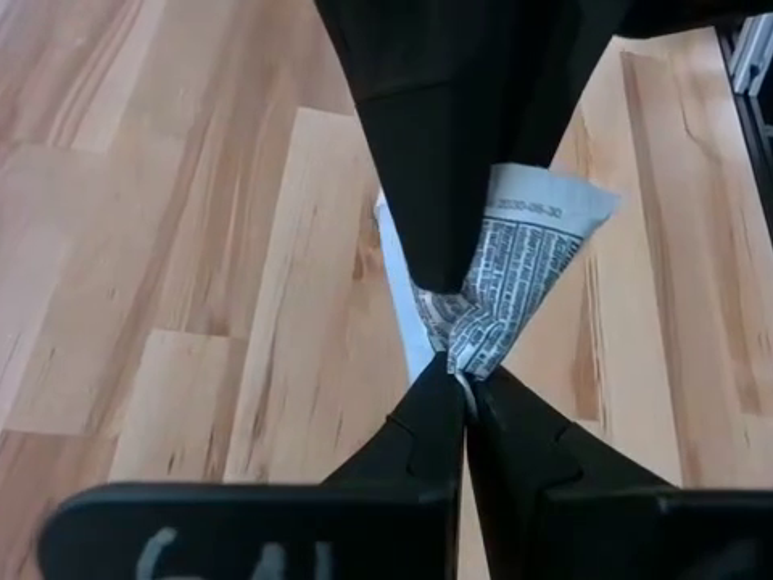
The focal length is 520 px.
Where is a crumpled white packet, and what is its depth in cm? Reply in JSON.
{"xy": [519, 260], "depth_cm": 9.2}
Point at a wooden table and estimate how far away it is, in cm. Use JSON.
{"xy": [147, 290], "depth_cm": 24.2}
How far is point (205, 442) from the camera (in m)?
0.221
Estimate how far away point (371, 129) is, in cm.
9.4
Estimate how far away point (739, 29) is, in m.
0.417
